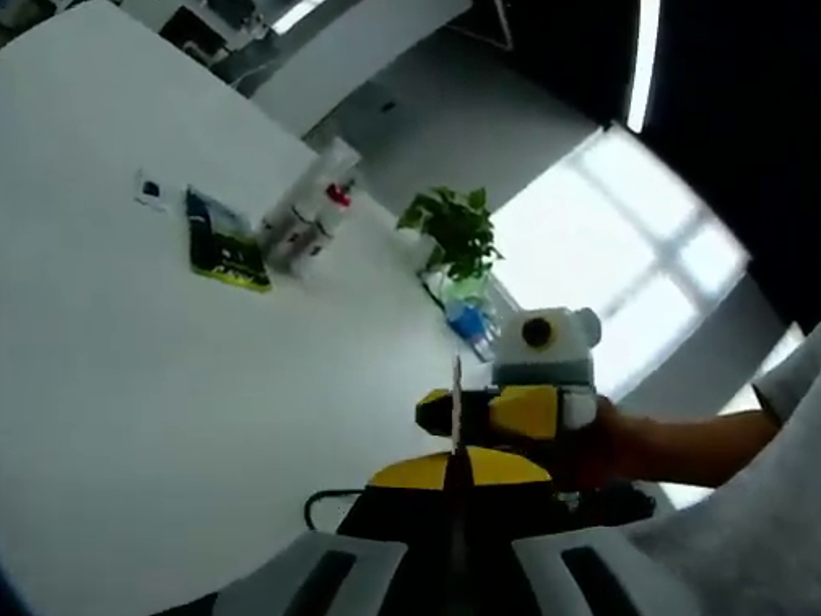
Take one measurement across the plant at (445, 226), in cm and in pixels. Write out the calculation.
Real size ~ 37.0 cm
Edges: (436, 187), (459, 280)
Apparent size = sqrt((459 - 436)**2 + (280 - 187)**2) = 96 px
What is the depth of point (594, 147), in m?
2.470
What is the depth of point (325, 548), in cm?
5.1
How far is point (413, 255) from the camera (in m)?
1.225
